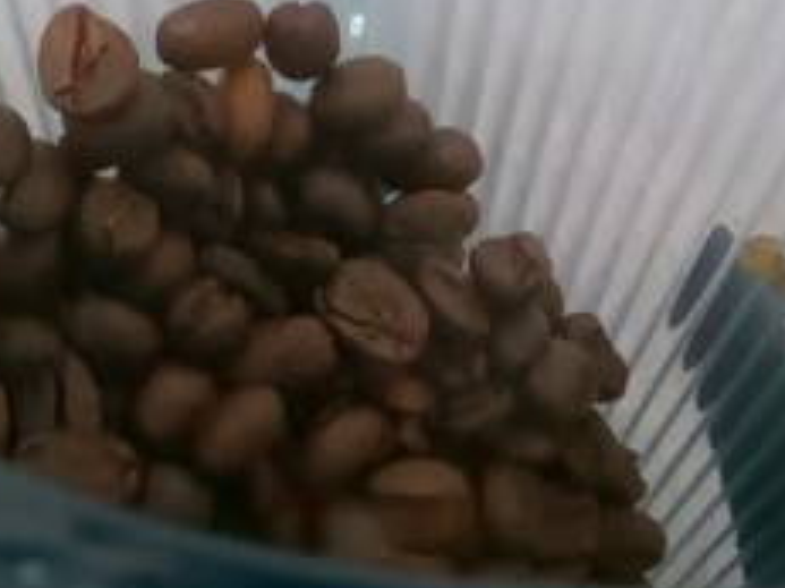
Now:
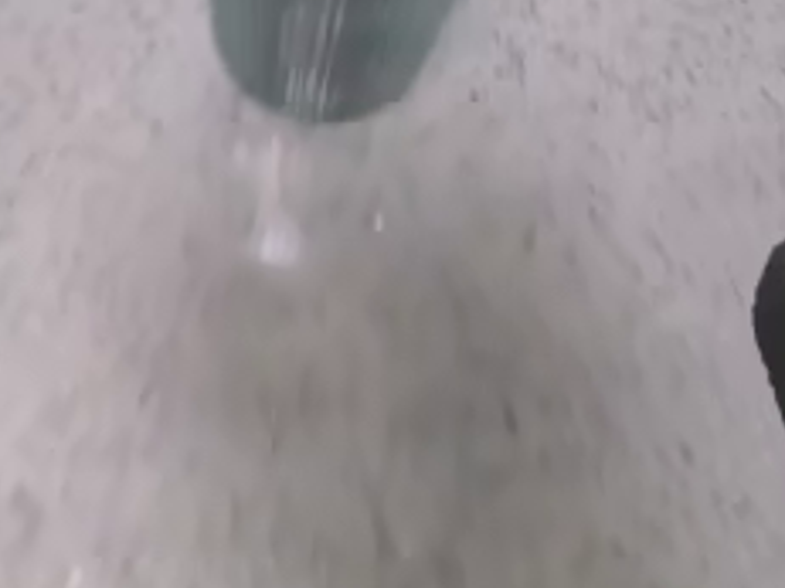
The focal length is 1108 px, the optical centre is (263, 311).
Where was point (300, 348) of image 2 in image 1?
out of view
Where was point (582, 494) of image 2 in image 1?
out of view
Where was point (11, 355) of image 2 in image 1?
out of view
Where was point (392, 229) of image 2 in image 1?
out of view
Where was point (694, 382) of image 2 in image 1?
out of view
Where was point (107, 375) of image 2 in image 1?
out of view
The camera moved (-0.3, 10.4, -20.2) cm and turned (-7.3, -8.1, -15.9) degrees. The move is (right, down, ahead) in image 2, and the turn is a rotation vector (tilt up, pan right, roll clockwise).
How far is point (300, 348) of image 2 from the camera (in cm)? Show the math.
Match in image 1: out of view, so can't triangulate
Depth ≈ 32.5 cm
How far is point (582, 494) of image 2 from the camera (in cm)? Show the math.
Match in image 1: out of view, so can't triangulate
Depth ≈ 31.5 cm
